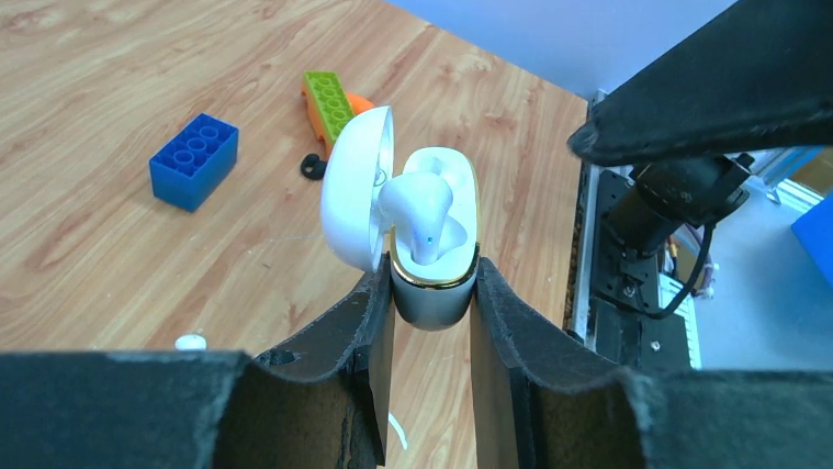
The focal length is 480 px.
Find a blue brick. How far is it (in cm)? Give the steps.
Location: (190, 166)
Edges: (159, 198), (231, 126)
Apparent span = √((231 − 159)² + (198 − 126)²) = 102 px
Actual span ≈ 7.5 cm
Distance from the camera = focal length × actual span / apparent span = 480 × 7.5 / 102 = 35.3 cm
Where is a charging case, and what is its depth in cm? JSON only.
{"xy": [432, 287], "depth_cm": 11.1}
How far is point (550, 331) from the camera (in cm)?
9.0
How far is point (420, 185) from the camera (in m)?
0.110
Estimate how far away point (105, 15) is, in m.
0.467
